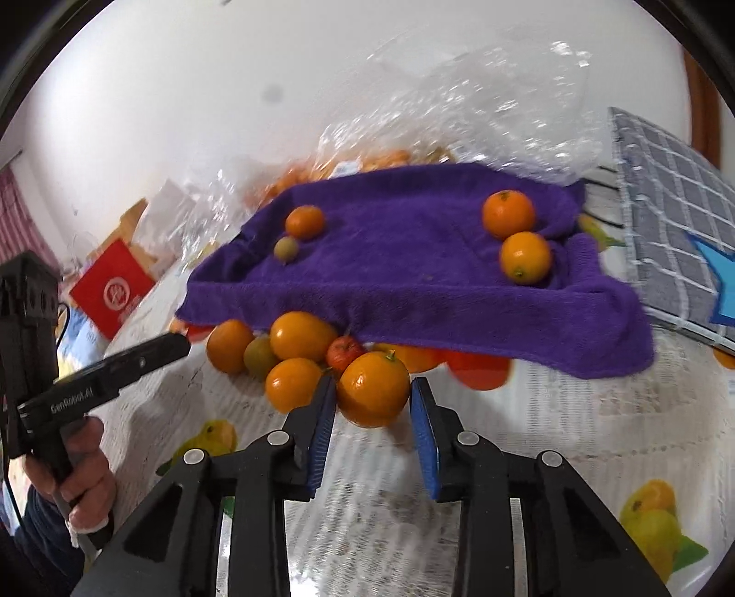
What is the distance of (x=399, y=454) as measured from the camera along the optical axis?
122mm

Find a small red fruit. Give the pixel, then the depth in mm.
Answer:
(346, 352), 153 mm

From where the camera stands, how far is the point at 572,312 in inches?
4.27

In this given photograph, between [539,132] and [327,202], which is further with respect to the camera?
[327,202]

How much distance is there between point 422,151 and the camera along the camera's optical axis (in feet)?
1.08

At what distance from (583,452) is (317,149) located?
0.51 meters

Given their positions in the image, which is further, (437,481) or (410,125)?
(410,125)

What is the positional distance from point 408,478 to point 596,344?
0.11 m

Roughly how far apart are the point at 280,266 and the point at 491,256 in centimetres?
19.4

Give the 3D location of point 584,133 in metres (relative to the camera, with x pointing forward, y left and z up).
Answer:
(0.179, -0.211, 0.180)

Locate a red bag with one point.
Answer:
[113, 287]

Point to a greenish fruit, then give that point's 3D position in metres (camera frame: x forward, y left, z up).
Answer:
(260, 356), at (0.166, 0.070, -0.027)

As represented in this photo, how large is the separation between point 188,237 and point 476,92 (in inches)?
18.19

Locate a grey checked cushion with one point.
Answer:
[675,230]

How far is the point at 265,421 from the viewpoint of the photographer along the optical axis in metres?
0.15

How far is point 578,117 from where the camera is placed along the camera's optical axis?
0.566 ft

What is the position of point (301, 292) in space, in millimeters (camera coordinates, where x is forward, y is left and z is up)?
(171, 44, 13)

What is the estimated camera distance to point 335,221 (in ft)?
1.00

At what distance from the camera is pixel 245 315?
209mm

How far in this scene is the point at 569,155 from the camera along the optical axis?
0.640ft

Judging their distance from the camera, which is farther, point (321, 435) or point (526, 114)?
point (526, 114)
